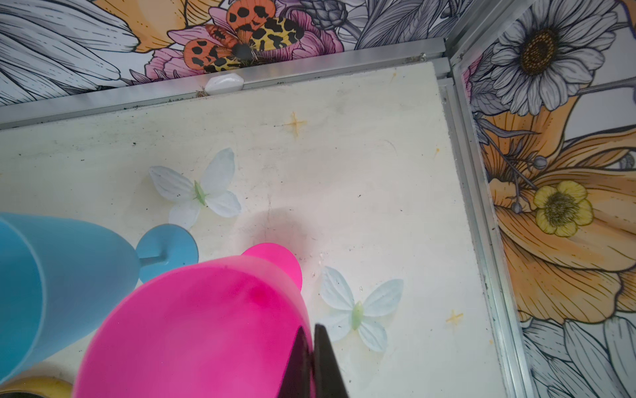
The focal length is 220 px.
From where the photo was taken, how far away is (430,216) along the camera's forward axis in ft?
0.949

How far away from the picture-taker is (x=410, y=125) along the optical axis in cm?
29.8

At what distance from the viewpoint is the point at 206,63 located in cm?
29.5

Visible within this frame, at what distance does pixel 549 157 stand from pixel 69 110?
23.72 inches

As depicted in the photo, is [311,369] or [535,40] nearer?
[311,369]

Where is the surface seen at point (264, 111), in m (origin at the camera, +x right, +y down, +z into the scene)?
(-0.062, -0.120, 0.290)

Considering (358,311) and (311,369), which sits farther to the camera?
(358,311)

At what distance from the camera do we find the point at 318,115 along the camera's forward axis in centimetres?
29.3

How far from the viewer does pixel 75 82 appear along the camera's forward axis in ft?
0.922

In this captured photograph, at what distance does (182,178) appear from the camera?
27.9cm

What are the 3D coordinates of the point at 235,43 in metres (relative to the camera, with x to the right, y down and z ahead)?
(-0.094, -0.193, 0.275)

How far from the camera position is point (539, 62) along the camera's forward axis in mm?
254

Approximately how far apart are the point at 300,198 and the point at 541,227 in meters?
0.306

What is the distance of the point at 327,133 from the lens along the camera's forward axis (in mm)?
292

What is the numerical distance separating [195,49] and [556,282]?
516mm
